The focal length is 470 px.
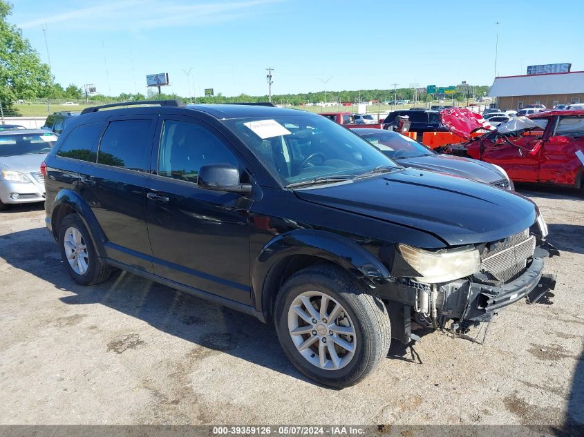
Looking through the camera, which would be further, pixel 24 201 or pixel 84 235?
pixel 24 201

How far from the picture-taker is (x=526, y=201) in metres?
3.46

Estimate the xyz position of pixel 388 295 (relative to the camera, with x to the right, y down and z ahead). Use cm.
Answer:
(56, 45, 274)

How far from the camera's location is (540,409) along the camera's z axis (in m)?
2.83

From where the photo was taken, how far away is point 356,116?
37750 mm

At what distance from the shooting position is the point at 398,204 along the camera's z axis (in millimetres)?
2965

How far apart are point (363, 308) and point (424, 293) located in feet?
1.20

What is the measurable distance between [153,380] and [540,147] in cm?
904

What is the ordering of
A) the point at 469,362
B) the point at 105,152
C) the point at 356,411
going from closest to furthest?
the point at 356,411, the point at 469,362, the point at 105,152

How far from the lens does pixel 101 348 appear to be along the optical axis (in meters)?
3.71

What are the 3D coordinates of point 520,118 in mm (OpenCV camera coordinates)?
(4768, -2095, 9766)

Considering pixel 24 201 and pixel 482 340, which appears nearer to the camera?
pixel 482 340

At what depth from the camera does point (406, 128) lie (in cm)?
1426

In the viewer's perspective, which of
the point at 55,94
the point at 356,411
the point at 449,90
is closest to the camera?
the point at 356,411

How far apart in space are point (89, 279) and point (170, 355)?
181cm

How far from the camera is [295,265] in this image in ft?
10.5

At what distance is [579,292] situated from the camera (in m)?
4.52

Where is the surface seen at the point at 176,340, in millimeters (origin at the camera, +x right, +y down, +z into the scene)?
(-940, 997, 3807)

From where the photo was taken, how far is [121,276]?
209 inches

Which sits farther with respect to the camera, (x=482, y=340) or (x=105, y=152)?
(x=105, y=152)

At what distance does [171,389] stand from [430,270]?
6.18 feet

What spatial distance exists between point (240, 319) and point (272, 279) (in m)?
1.12

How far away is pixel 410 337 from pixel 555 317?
1.86 m
